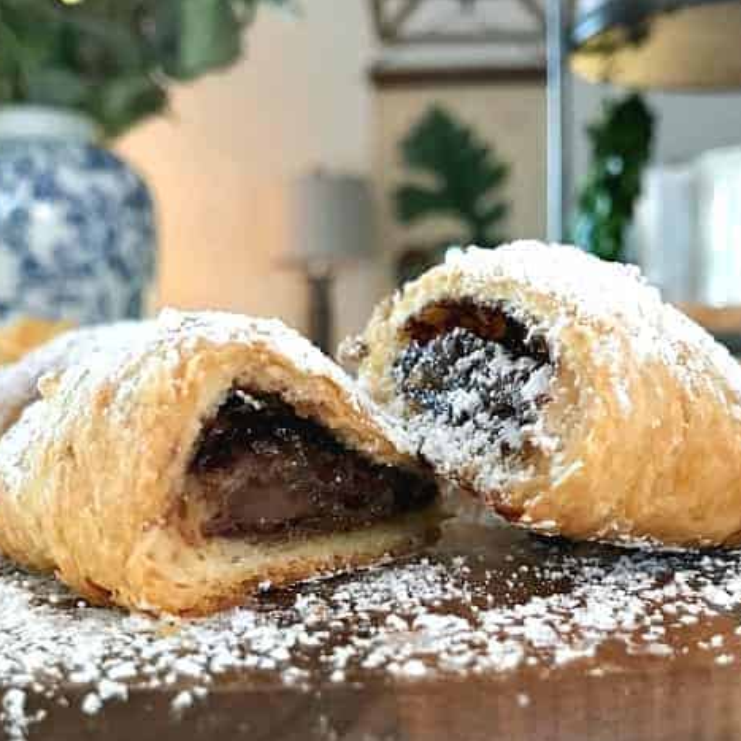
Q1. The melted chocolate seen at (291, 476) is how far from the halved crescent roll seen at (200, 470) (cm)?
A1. 1.5 centimetres

